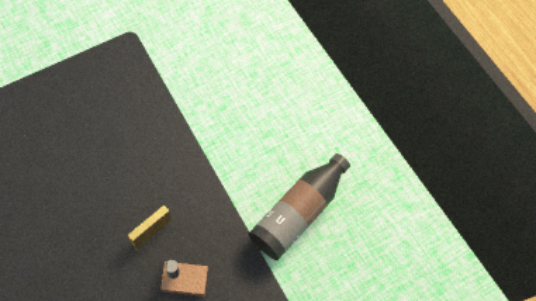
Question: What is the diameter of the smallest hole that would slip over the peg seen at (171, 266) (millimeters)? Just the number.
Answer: 17

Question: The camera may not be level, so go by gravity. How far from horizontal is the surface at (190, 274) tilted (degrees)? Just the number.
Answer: 0

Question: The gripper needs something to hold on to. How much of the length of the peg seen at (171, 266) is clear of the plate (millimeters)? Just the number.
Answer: 46

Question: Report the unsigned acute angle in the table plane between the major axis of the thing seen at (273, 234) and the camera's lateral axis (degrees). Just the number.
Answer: 49

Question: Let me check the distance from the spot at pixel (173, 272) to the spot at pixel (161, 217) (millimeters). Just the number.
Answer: 84

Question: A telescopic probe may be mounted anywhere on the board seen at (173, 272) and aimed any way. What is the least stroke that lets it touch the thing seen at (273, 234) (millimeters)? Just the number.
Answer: 74

